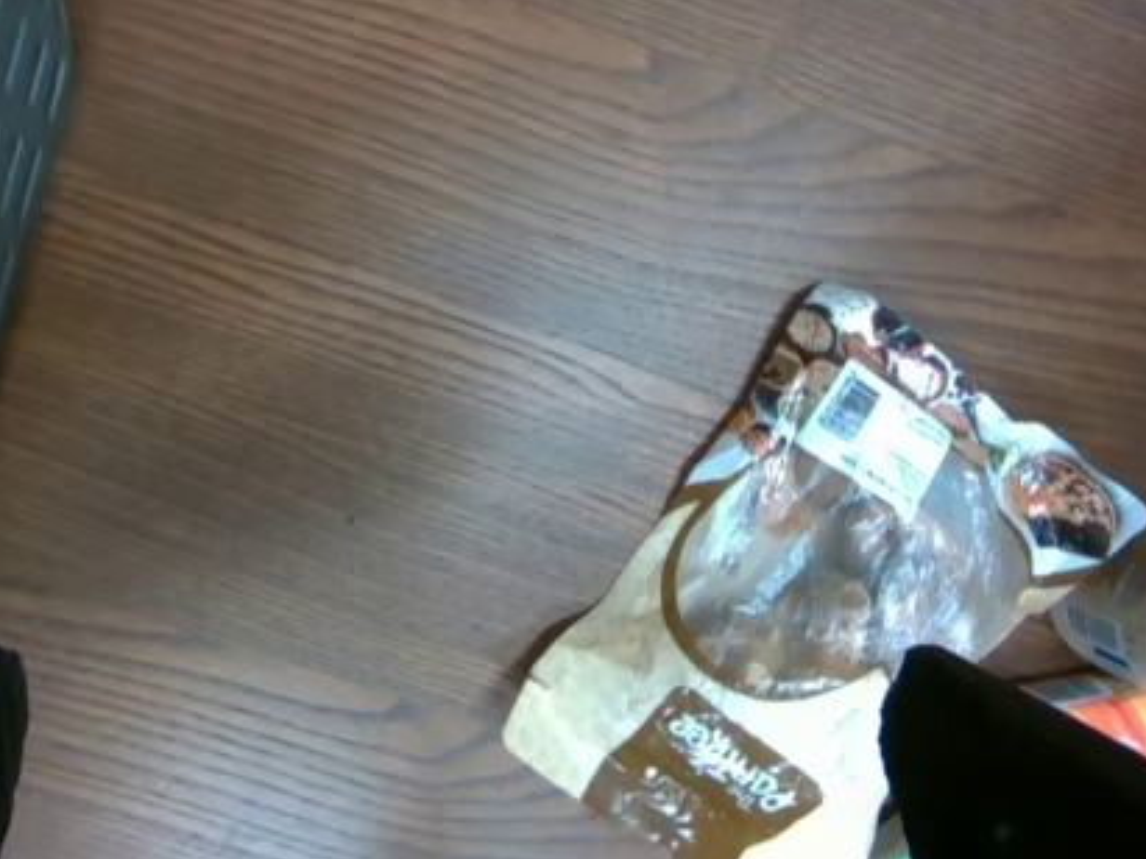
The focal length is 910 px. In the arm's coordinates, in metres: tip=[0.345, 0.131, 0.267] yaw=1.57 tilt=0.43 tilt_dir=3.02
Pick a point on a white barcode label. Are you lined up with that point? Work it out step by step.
White barcode label: at (874, 436)
Going straight down, the gripper lands at: (406, 428)
Offset right in the image ≈ 0.178 m
Offset up in the image ≈ 0.001 m
Image right, in the arm's axes = (cos(yaw), sin(yaw)) = (cos(1.57), sin(1.57)) = (0.001, 1.000)
Image up, in the arm's axes = (-sin(yaw), cos(yaw)) = (-1.000, 0.001)
Move = offset right × image right + offset up × image up = 0.178 × (0.001, 1.000) + 0.001 × (-1.000, 0.001) = (-0.001, 0.178) m
New position = tip + move = (0.345, 0.131) + (-0.001, 0.178) = (0.344, 0.309) m
Distance to move = √((-0.001)² + 0.178²) = 0.178 m
Lined up (within 0.02 m)? 0.178 ≥ 0.02, so no
